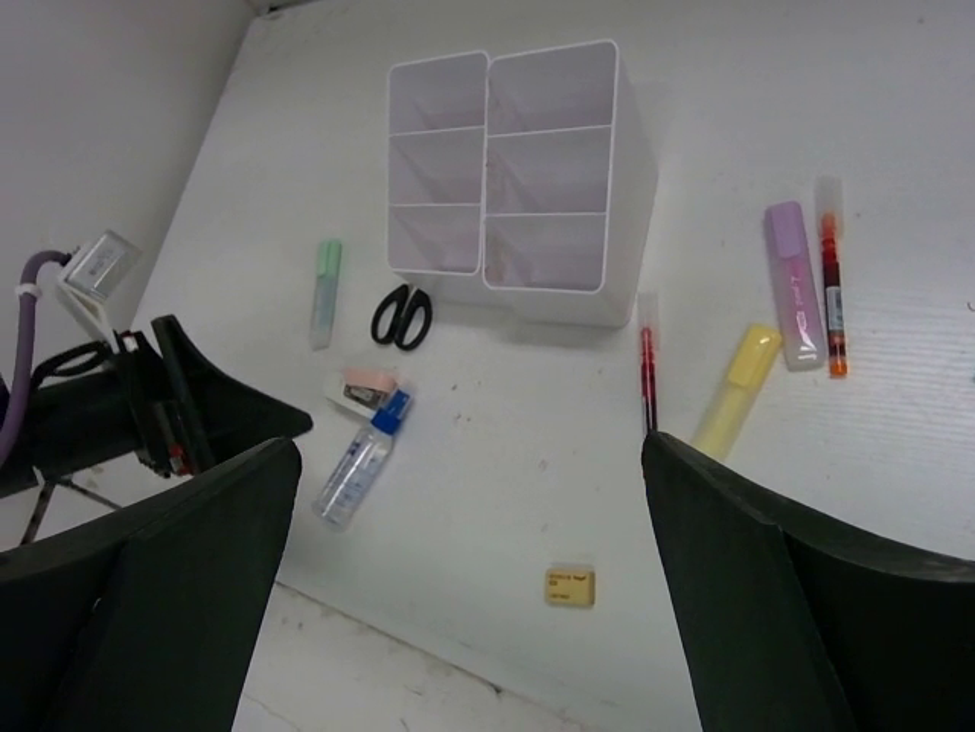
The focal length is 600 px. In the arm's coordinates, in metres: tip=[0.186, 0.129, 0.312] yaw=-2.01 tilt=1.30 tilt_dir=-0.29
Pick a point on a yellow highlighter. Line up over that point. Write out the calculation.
Yellow highlighter: at (759, 346)
Going straight down, the gripper lands at: (696, 548)
Offset right in the picture ≈ 0.060 m
Offset up in the picture ≈ 0.123 m
Picture right, in the arm's axes = (cos(yaw), sin(yaw)) = (cos(-2.01), sin(-2.01)) = (-0.425, -0.905)
Picture up, in the arm's axes = (-sin(yaw), cos(yaw)) = (0.905, -0.425)
Move = offset right · picture right + offset up · picture up = 0.060 · (-0.425, -0.905) + 0.123 · (0.905, -0.425) = (0.086, -0.107) m
New position = tip + move = (0.186, 0.129) + (0.086, -0.107) = (0.272, 0.022) m
Length of the move = √(0.086² + (-0.107)²) = 0.137 m
Lined up to begin with (within 0.02 m)? 0.137 ≥ 0.02, so no
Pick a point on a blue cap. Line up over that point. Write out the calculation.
Blue cap: at (387, 418)
Going straight down, the gripper lands at: (696, 548)
Offset right in the picture ≈ -0.237 m
Offset up in the picture ≈ 0.119 m
Picture right, in the arm's axes = (cos(yaw), sin(yaw)) = (cos(-2.01), sin(-2.01)) = (-0.425, -0.905)
Picture up, in the arm's axes = (-sin(yaw), cos(yaw)) = (0.905, -0.425)
Move = offset right · picture right + offset up · picture up = -0.237 · (-0.425, -0.905) + 0.119 · (0.905, -0.425) = (0.208, 0.164) m
New position = tip + move = (0.186, 0.129) + (0.208, 0.164) = (0.394, 0.293) m
Length of the move = √(0.208² + 0.164²) = 0.265 m
Lined up to begin with (within 0.02 m)? 0.265 ≥ 0.02, so no
